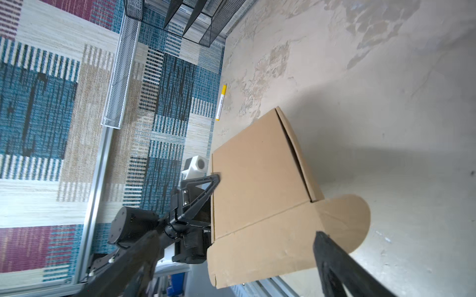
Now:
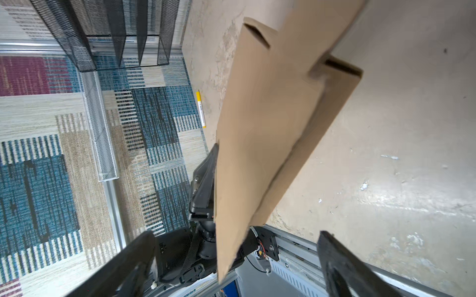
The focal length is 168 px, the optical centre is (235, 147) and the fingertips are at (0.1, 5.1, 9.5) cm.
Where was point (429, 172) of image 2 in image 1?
[413, 267]
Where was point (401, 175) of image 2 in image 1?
[387, 258]
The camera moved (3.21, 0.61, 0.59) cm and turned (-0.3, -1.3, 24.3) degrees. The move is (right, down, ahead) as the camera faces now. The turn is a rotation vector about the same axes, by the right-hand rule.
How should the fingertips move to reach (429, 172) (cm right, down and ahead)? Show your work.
Match in image 1: (413, 267)
Lens distortion: small, but non-square pixels can throw off triangulation
Estimated depth ≈ 17.1 cm
Right of the camera ≈ 19.9 cm
Down from the camera ≈ 2.4 cm
From the fingertips = (right, down, depth) - fingertips = (19.9, 2.4, 17.1) - (0.1, 5.1, 9.5) = (19.8, -2.7, 7.6) cm
Between the fingers? no
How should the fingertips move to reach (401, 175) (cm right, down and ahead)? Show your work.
Match in image 1: (387, 258)
Lens distortion: small, but non-square pixels can throw off triangulation
Estimated depth ≈ 19.0 cm
Right of the camera ≈ 19.0 cm
Down from the camera ≈ 3.1 cm
From the fingertips = (right, down, depth) - fingertips = (19.0, 3.1, 19.0) - (0.1, 5.1, 9.5) = (18.9, -2.0, 9.5) cm
Between the fingers? no
